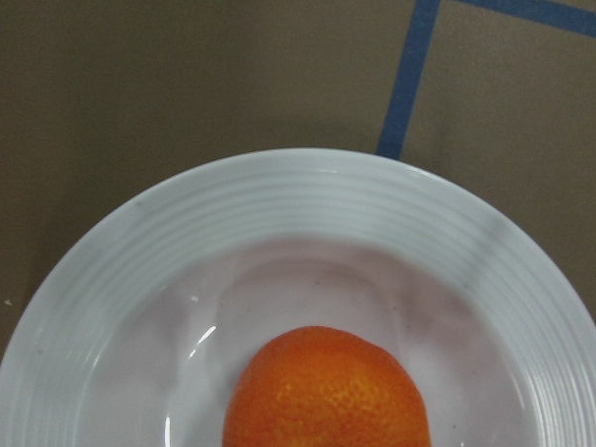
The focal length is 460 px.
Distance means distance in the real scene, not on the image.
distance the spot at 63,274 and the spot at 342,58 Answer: The distance is about 5.3 in.
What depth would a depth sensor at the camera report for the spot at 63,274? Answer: About 5.9 in from the camera.
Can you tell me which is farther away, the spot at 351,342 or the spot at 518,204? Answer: the spot at 518,204
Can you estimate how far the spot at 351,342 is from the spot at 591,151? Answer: roughly 5.1 in
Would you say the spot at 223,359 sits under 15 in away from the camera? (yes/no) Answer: Yes
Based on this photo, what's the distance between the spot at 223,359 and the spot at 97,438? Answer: About 2.0 in apart.
